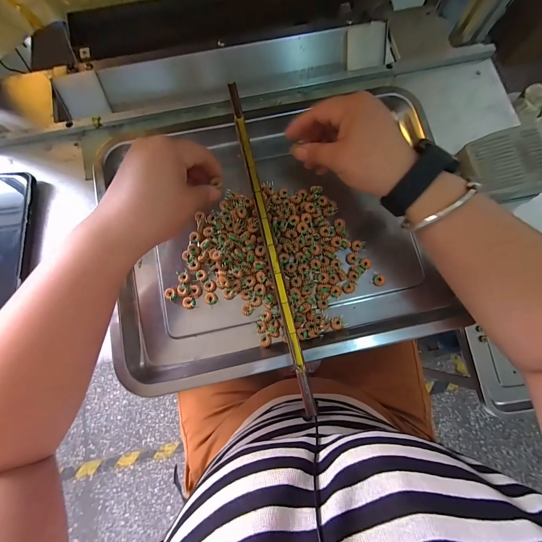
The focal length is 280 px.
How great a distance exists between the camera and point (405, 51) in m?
0.367

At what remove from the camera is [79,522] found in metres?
0.980

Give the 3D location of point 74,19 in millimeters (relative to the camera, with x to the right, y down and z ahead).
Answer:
(-274, -352, 385)

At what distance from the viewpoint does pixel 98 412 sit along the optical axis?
1.064m

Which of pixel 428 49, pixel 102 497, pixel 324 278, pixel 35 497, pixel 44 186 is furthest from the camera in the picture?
pixel 102 497

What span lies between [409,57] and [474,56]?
0.275 ft

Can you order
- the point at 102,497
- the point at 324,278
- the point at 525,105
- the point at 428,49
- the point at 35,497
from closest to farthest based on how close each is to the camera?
the point at 35,497, the point at 324,278, the point at 428,49, the point at 525,105, the point at 102,497

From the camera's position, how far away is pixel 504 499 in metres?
0.169

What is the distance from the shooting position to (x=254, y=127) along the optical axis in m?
0.402

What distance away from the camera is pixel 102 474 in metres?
1.025

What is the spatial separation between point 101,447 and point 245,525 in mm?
1198

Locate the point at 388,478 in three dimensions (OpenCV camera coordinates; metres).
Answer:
(0.074, 0.131, 0.174)

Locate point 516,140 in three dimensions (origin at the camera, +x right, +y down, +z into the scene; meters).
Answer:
(0.279, -0.148, 0.313)

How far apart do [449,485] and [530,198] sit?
1.094 feet

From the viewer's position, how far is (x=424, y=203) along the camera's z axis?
223 mm

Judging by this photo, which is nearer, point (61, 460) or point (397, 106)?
point (397, 106)

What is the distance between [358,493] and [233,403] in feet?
1.014

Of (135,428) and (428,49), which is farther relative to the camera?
(135,428)

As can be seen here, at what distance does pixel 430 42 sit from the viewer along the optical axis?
0.371 m

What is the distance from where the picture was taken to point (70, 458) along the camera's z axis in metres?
1.027

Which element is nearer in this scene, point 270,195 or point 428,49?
point 270,195

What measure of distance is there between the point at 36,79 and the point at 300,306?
44.9 cm

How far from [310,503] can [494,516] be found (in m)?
0.105
